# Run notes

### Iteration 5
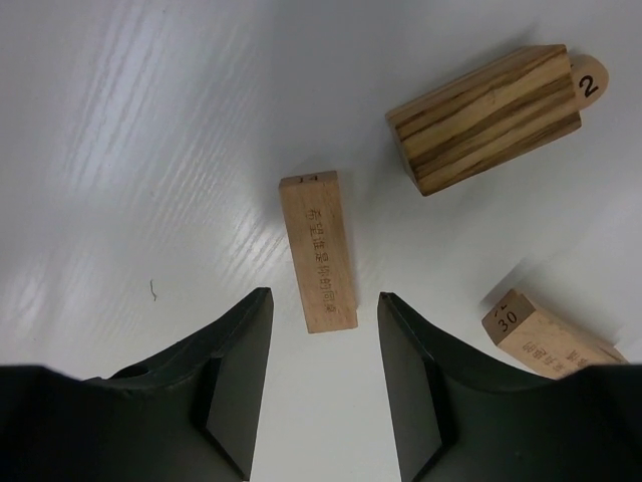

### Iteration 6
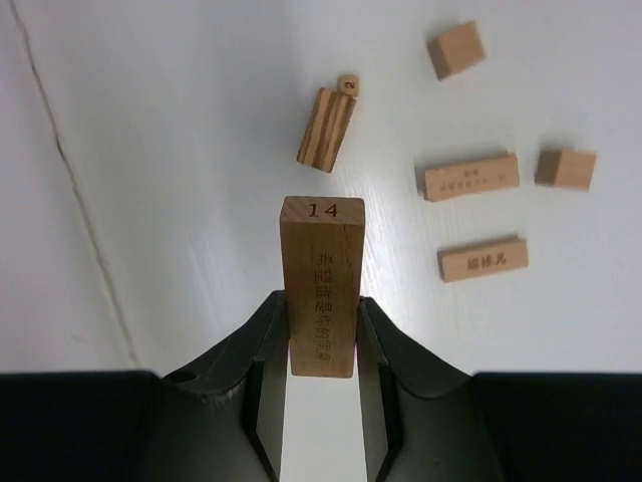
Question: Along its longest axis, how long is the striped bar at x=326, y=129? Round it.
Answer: 6 cm


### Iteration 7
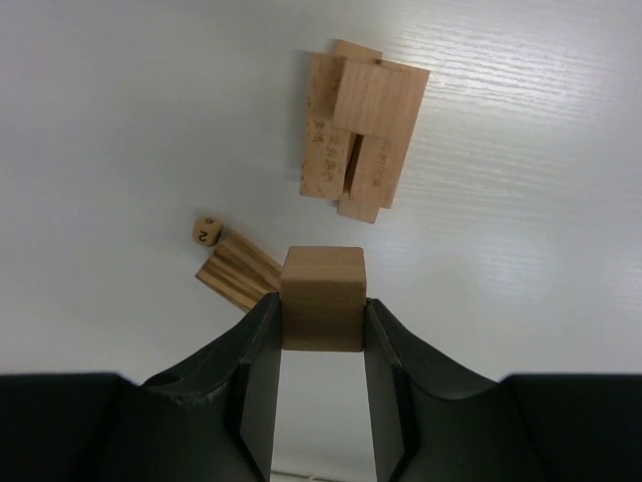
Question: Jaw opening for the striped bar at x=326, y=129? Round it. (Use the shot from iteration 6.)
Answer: 3 cm

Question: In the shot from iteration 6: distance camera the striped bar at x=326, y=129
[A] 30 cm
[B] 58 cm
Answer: A

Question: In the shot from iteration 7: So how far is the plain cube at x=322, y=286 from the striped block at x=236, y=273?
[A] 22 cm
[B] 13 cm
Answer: B

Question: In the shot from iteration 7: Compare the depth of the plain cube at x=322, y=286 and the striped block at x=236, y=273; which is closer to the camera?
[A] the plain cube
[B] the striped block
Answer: A

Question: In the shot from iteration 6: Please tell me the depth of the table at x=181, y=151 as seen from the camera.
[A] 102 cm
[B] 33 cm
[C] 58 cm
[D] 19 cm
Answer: B

